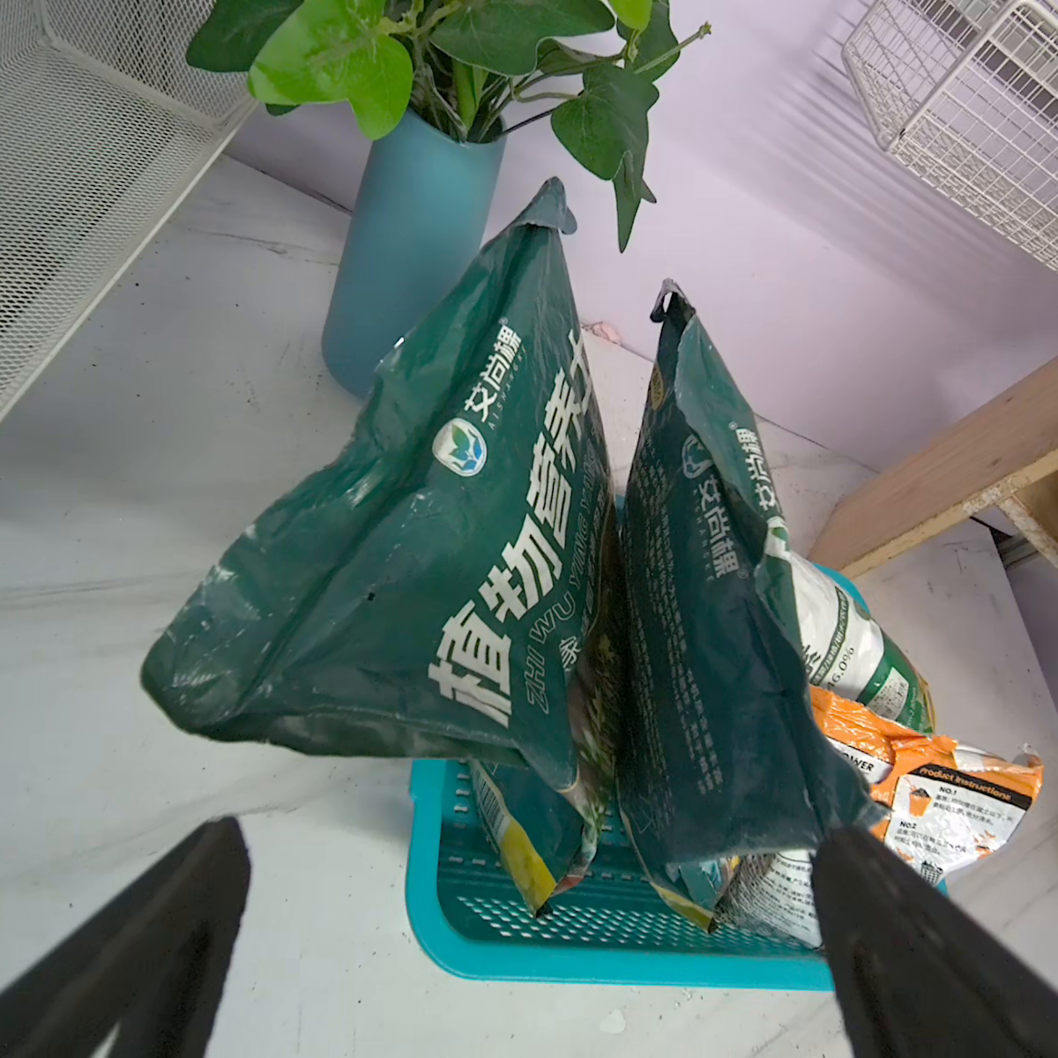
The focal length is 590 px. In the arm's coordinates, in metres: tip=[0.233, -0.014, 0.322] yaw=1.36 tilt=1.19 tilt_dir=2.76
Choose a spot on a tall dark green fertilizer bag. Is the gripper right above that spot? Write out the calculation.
Tall dark green fertilizer bag: pixel (404, 619)
Where the gripper would land: (323, 985)
Offset right in the picture: about -0.022 m (measured parallel to the ground, though from here the point appears right of the landing spot)
Offset up in the picture: about 0.063 m
Picture right, in the arm's axes = (cos(yaw), sin(yaw)) = (cos(1.36), sin(1.36)) = (0.209, 0.978)
Picture up, in the arm's axes = (-sin(yaw), cos(yaw)) = (-0.978, 0.209)
Move = offset right * picture right + offset up * picture up = -0.022 * (0.209, 0.978) + 0.063 * (-0.978, 0.209) = (-0.066, -0.008) m
New position = tip + move = (0.233, -0.014) + (-0.066, -0.008) = (0.167, -0.022) m
Length of the move = sqrt((-0.066)^2 + (-0.008)^2) = 0.066 m
Lined up (within 0.02 m)? 0.066 >= 0.02, so no
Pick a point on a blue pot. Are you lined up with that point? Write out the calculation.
Blue pot: pixel (427, 189)
Where the gripper would land: (323, 985)
Offset right in the picture: about -0.045 m (measured parallel to the ground, though from here the point appears right of the landing spot)
Offset up in the picture: about 0.343 m
Picture right, in the arm's axes = (cos(yaw), sin(yaw)) = (cos(1.36), sin(1.36)) = (0.209, 0.978)
Picture up, in the arm's axes = (-sin(yaw), cos(yaw)) = (-0.978, 0.209)
Move = offset right * picture right + offset up * picture up = -0.045 * (0.209, 0.978) + 0.343 * (-0.978, 0.209) = (-0.345, 0.028) m
New position = tip + move = (0.233, -0.014) + (-0.345, 0.028) = (-0.112, 0.014) m
Length of the move = sqrt((-0.345)^2 + 0.028^2) = 0.346 m
Lined up (within 0.02 m)? 0.346 >= 0.02, so no
